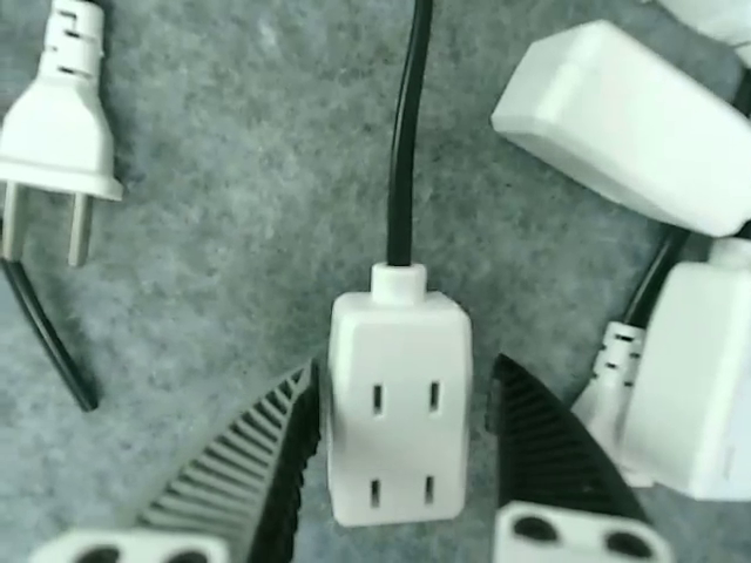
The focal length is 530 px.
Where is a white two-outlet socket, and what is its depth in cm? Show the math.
Pixel: (399, 404)
Endpoints: (397, 522), (401, 267)
Span in pixels = √((401 - 397)² + (522 - 267)²) = 255 px
Physical span ≈ 5.6 cm
Distance = focal length × physical span / span in pixels = 530 × 5.6 / 255 = 11.6 cm
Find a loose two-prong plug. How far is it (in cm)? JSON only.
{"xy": [59, 128], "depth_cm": 10.2}
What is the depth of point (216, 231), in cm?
11.7
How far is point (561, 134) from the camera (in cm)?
10.3
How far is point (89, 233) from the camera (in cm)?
11.6
